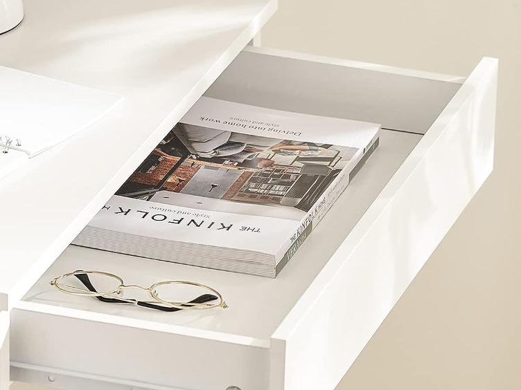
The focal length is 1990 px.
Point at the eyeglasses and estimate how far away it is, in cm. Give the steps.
Position in the image: (155, 292)
Edges: (50, 281), (224, 301)
Span in the image = √((224 − 50)² + (301 − 281)²) = 175 px
Actual span ≈ 13.2 cm
Distance from the camera = focal length × actual span / span in the image = 1990 × 13.2 / 175 = 150.1 cm
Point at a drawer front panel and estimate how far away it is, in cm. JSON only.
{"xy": [380, 258], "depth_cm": 147.9}
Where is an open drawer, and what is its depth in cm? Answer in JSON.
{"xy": [312, 286], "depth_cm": 136.7}
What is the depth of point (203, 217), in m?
1.607
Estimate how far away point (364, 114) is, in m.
1.797
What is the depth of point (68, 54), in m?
1.700
